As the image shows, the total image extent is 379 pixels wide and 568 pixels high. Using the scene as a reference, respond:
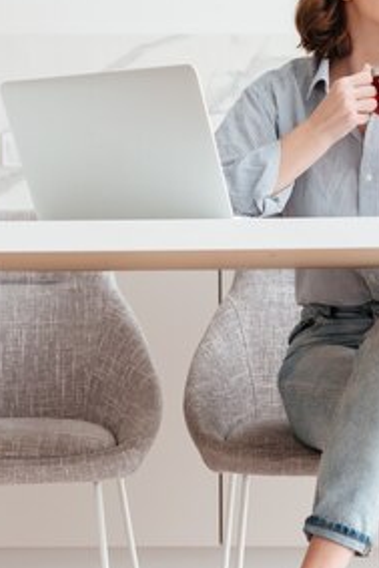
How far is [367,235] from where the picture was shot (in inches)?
60.5

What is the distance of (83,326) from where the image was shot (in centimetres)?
276

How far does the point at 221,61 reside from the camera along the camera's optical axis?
158 inches

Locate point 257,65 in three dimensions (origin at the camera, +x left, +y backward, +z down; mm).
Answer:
(-178, -3995, -571)

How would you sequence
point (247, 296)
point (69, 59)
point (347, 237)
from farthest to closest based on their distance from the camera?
point (69, 59), point (247, 296), point (347, 237)

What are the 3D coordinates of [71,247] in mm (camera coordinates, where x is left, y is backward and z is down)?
(119, -1555, -37)

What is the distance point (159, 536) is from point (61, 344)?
1.97 feet

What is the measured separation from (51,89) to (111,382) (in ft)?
3.33

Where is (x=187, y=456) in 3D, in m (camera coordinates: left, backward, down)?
(0.00, -3.19, 0.35)

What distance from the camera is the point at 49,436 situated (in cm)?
234

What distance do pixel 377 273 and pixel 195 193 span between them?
62cm

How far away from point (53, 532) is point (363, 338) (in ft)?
3.88

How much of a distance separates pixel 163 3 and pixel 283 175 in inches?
78.8

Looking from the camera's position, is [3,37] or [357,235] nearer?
[357,235]

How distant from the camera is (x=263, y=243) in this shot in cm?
155

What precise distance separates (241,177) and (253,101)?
0.76 ft

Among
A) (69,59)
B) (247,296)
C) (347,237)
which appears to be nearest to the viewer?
(347,237)

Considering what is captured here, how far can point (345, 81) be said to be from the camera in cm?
198

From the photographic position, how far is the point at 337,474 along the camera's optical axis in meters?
1.87

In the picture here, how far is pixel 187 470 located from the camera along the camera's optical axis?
3.18 metres

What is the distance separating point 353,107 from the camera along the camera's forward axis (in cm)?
197

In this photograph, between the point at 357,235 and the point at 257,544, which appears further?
the point at 257,544

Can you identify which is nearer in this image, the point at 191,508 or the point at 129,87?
the point at 129,87
